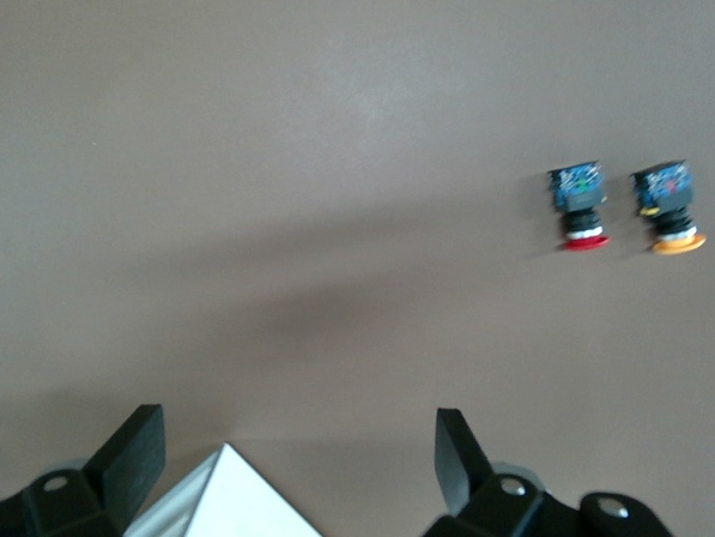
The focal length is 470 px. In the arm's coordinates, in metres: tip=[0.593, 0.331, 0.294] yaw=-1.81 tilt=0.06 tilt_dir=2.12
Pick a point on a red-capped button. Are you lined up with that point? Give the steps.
Red-capped button: pixel (579, 209)
Going straight down, the gripper lands at: (333, 264)
Error right in the image ≈ 0.224 m
Error up in the image ≈ 0.054 m
Image right, in the arm's axes = (cos(yaw), sin(yaw)) = (cos(-1.81), sin(-1.81)) = (-0.237, -0.972)
Image up, in the arm's axes = (-sin(yaw), cos(yaw)) = (0.972, -0.237)
Move = error right × image right + error up × image up = 0.224 × (-0.237, -0.972) + 0.054 × (0.972, -0.237) = (-0.001, -0.231) m
Goal = tip + move = (0.593, 0.331) + (-0.001, -0.231) = (0.592, 0.100) m
Length of the move = √((-0.001)² + (-0.231)²) = 0.231 m
Lined up (within 0.02 m)? 0.231 ≥ 0.02, so no
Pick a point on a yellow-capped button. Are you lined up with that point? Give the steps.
Yellow-capped button: pixel (670, 213)
Going straight down, the gripper lands at: (333, 264)
Error right in the image ≈ 0.309 m
Error up in the image ≈ 0.049 m
Image right, in the arm's axes = (cos(yaw), sin(yaw)) = (cos(-1.81), sin(-1.81)) = (-0.237, -0.972)
Image up, in the arm's axes = (-sin(yaw), cos(yaw)) = (0.972, -0.237)
Move = error right × image right + error up × image up = 0.309 × (-0.237, -0.972) + 0.049 × (0.972, -0.237) = (-0.026, -0.312) m
Goal = tip + move = (0.593, 0.331) + (-0.026, -0.312) = (0.567, 0.019) m
Length of the move = √((-0.026)² + (-0.312)²) = 0.313 m
Lined up (within 0.02 m)? 0.313 ≥ 0.02, so no
